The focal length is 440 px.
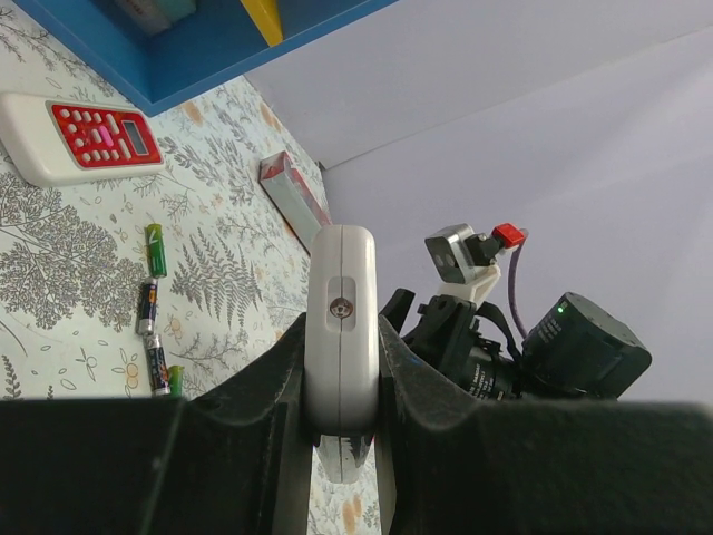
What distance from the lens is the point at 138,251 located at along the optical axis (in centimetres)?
32.5

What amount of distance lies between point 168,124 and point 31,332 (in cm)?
26.1

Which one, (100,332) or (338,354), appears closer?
(338,354)

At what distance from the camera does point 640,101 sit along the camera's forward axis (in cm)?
83.2

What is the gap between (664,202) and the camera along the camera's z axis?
76.9cm

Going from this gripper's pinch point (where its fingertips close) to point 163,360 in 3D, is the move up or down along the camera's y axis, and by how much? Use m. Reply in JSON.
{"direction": "down", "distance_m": 0.044}

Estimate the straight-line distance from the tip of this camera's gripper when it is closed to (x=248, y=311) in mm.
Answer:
327

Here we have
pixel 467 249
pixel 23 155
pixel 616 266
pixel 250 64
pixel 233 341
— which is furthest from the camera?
pixel 616 266

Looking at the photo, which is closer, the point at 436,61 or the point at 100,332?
the point at 100,332

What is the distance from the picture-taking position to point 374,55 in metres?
0.740

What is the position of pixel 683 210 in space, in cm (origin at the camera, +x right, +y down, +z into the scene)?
(58.8, -10.8, 75.6)

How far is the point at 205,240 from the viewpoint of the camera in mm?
421

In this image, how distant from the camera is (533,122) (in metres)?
0.889

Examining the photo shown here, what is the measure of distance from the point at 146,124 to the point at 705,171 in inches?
35.30

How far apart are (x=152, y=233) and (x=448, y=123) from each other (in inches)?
30.44

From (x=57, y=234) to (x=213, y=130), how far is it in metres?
0.287

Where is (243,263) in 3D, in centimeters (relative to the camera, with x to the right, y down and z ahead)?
(-11.4, -0.9, 47.9)

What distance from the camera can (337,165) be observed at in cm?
100.6

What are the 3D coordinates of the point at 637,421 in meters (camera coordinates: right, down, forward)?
(0.022, 0.011, 0.033)

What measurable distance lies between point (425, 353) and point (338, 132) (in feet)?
2.354

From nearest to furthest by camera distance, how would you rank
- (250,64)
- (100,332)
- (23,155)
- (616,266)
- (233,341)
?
(23,155)
(100,332)
(250,64)
(233,341)
(616,266)

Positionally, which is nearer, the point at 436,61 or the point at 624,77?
the point at 436,61

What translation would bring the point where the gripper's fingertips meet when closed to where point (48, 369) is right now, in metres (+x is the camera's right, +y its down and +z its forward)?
(-0.158, 0.034, 0.080)

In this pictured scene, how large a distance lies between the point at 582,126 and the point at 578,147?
0.047 meters

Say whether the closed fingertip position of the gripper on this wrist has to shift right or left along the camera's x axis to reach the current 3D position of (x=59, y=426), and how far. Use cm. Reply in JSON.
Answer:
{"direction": "left", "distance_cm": 2.0}

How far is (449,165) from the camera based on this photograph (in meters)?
0.920

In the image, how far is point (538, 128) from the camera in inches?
34.68
